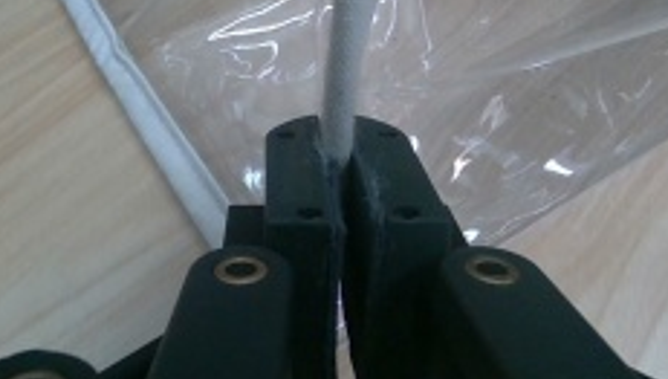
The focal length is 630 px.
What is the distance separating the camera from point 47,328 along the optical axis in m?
0.153

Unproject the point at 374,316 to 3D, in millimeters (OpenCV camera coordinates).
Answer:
(5, 16, 83)

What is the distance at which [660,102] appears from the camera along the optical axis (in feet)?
0.601

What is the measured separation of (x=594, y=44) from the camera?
19.3 cm

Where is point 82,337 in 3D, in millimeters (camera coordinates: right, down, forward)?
(-62, 37, 152)

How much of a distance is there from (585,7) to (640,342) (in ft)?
0.340

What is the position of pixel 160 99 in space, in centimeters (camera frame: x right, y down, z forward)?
(-5.2, -2.7, 18.3)

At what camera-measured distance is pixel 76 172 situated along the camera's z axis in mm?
173

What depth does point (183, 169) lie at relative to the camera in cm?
17.3

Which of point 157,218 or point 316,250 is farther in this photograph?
point 157,218

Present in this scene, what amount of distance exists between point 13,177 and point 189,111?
0.054 metres

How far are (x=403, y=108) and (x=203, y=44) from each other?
2.56 inches

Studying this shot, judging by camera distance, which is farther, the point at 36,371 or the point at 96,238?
the point at 96,238

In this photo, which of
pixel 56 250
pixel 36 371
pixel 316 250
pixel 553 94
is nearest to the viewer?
pixel 36 371

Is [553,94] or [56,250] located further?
[553,94]

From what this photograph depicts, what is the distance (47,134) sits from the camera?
178mm

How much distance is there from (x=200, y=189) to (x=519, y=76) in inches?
3.82

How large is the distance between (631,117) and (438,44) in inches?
2.25

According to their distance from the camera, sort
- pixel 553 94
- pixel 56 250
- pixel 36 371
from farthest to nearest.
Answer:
pixel 553 94 → pixel 56 250 → pixel 36 371

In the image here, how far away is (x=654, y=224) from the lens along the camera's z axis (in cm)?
16.7

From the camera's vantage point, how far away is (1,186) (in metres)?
0.170

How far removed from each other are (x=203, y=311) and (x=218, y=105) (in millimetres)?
123

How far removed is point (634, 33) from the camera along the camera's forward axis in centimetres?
19.4
